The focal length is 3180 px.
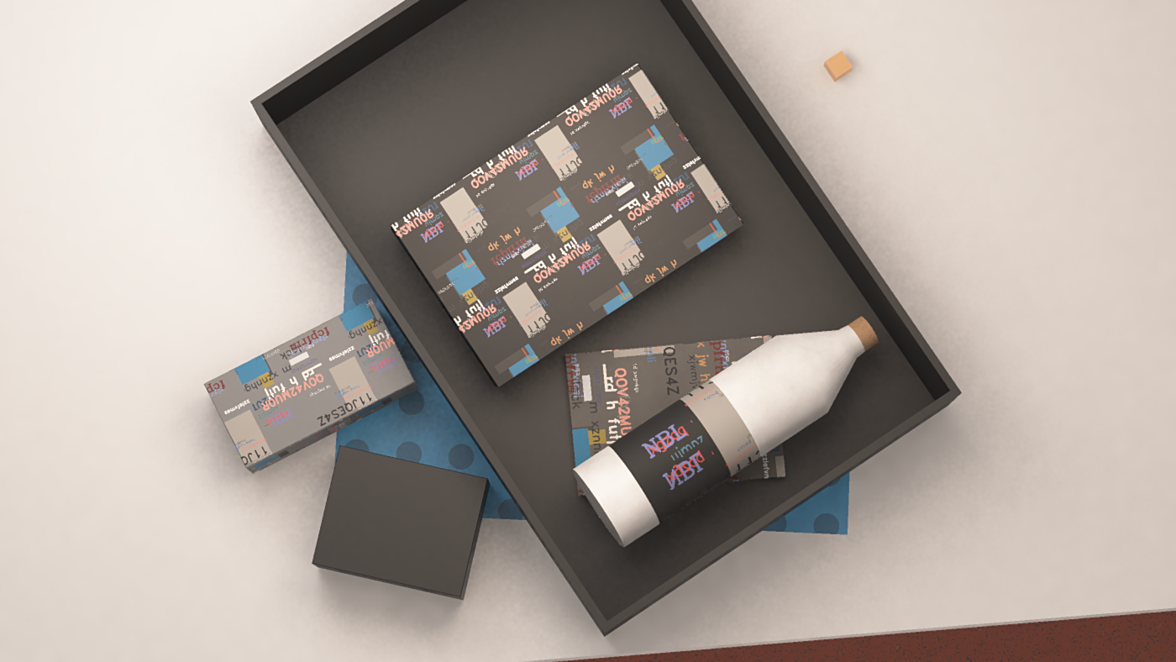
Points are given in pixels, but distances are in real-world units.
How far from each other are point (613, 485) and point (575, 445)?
0.11 m

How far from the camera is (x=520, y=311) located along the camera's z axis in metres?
3.03

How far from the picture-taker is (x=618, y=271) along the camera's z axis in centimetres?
303.6

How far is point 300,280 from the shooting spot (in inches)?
121.95

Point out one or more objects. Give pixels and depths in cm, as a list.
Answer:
- cube (837, 65): 310.4 cm

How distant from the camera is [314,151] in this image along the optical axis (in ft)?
10.21

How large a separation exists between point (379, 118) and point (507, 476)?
40.1 centimetres

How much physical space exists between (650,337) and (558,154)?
20.3 cm

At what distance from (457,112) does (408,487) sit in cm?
38.1

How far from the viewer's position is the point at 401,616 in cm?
305.6

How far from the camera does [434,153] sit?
10.204 feet

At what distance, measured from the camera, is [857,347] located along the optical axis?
302.2 cm

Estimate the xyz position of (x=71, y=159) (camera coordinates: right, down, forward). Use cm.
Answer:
(-50.5, -16.8, 311.3)

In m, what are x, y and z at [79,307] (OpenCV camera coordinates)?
(-0.494, -0.022, 3.094)

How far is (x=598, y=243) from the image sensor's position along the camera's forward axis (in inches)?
119.49
